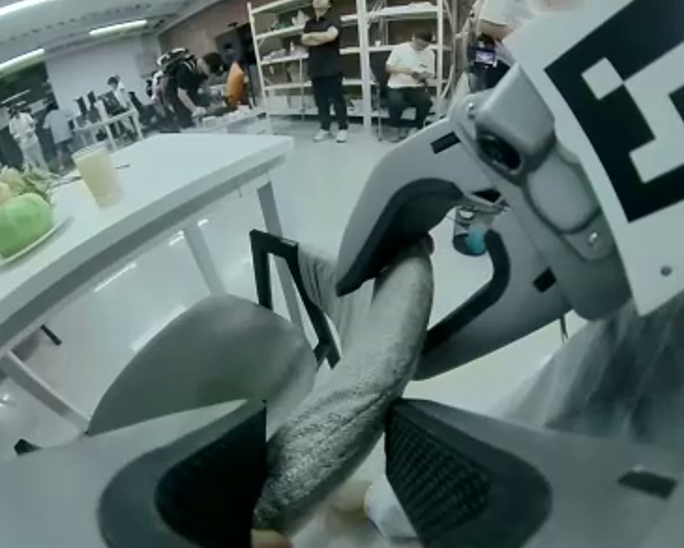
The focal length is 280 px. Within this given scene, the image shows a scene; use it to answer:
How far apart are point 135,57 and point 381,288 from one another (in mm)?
7273

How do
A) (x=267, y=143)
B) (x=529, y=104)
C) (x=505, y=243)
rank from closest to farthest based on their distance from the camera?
(x=529, y=104), (x=505, y=243), (x=267, y=143)

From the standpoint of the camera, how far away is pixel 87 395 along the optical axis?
86.6 centimetres

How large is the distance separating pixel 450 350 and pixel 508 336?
0.094 ft

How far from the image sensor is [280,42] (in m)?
3.711

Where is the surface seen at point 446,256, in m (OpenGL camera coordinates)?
(0.547, 0.090, -1.433)

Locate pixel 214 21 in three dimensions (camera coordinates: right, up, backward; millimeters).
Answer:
(-2294, 4678, -3800)

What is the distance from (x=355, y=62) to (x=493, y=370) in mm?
3915

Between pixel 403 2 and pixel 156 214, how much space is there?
4159mm

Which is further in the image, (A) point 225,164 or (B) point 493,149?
(A) point 225,164

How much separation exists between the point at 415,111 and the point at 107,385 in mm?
3328

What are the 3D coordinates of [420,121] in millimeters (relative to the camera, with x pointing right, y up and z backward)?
(858, 1617, -2735)

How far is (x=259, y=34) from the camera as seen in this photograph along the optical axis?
3534 mm

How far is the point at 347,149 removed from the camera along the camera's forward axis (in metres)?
2.858

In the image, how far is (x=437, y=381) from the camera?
0.975m

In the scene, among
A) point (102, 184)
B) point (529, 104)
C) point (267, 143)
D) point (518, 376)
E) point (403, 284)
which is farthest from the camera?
point (518, 376)

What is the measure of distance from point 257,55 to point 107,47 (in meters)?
3.275

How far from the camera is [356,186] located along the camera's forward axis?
2.132 metres

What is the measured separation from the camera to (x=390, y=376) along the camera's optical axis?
10.3cm

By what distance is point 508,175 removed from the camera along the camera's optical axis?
10.2cm

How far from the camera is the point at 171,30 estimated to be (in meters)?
4.225

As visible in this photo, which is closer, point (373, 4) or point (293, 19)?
point (373, 4)

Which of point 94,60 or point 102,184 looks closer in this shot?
point 102,184
